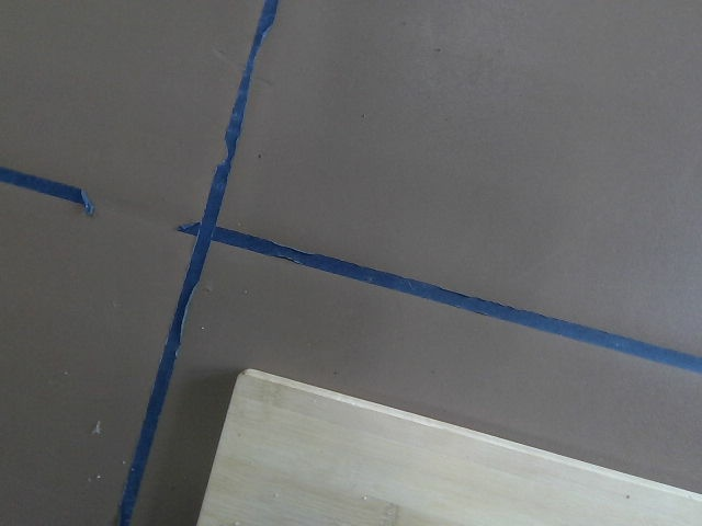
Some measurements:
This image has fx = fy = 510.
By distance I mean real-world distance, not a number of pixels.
* **the spot at pixel (136, 507)–the spot at pixel (661, 466) distance:** 35 cm
* **Euclidean distance the spot at pixel (80, 429) to the spot at pixel (303, 46):** 30 cm
* **distance from camera to the spot at pixel (661, 466):** 33 cm
* **the spot at pixel (136, 507) depth (from camera):** 34 cm
* **the spot at pixel (125, 477) camera depth:** 34 cm
* **the spot at pixel (633, 232) depth from viewpoint:** 33 cm
